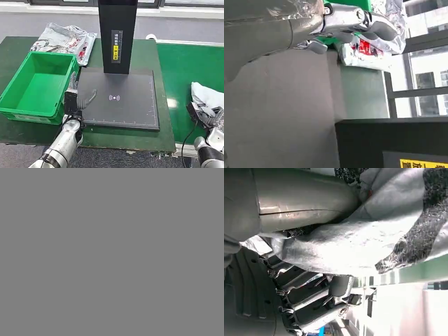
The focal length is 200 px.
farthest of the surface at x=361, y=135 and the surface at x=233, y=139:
The surface at x=361, y=135.
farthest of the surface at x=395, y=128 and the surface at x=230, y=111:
The surface at x=395, y=128.
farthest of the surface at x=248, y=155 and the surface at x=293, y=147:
The surface at x=293, y=147.
